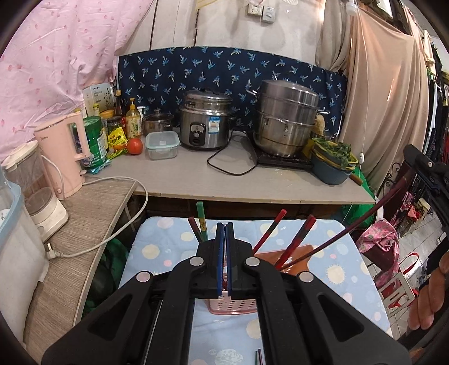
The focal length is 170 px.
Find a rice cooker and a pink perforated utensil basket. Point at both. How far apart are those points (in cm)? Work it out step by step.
Rice cooker: pixel (206, 123), depth: about 70.0 cm
Pink perforated utensil basket: pixel (233, 305), depth: about 24.2 cm
Gap across the image: about 46.7 cm
Depth gap = 70.0 - 24.2 = 45.8 cm
Distance = sqrt(gap across the image^2 + depth gap^2) = sqrt(46.7^2 + 45.8^2) = 65.4 cm
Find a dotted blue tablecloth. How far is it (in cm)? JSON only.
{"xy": [336, 269], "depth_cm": 35.8}
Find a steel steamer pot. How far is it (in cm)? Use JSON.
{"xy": [286, 118], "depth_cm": 62.1}
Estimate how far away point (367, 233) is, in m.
0.73
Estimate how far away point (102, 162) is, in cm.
56.6
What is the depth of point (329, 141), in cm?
67.0
